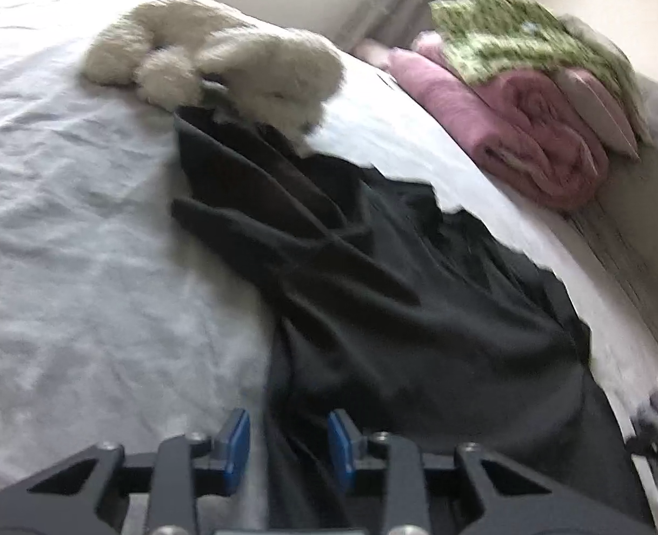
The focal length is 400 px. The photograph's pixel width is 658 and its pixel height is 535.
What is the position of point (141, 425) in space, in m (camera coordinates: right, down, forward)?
(-0.072, 0.060, 0.135)

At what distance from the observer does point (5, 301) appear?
0.14 meters

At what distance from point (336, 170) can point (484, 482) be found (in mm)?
300

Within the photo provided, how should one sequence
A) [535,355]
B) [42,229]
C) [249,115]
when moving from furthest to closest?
[249,115], [535,355], [42,229]

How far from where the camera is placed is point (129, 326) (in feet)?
0.55

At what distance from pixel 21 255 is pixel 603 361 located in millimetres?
648

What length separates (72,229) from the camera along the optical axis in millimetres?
189

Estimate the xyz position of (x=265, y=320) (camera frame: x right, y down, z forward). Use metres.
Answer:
(-0.033, 0.027, 0.208)

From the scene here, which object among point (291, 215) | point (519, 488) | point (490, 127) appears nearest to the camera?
point (519, 488)

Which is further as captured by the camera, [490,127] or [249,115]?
[490,127]

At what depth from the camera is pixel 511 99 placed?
33.94 inches

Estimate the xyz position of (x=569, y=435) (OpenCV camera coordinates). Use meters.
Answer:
(0.211, 0.133, 0.280)

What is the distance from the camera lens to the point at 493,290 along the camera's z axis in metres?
0.41

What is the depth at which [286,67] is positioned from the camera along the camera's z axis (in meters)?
0.36

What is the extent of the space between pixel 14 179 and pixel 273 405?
205 millimetres

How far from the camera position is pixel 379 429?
0.19 m

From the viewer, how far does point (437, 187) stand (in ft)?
1.86

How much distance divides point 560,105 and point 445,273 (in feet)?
2.75

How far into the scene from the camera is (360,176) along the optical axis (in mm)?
372

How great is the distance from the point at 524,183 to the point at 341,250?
2.964 feet

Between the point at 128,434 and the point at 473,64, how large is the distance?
3.531ft

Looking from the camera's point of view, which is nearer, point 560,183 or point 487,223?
point 487,223

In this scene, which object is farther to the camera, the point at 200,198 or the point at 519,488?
the point at 200,198
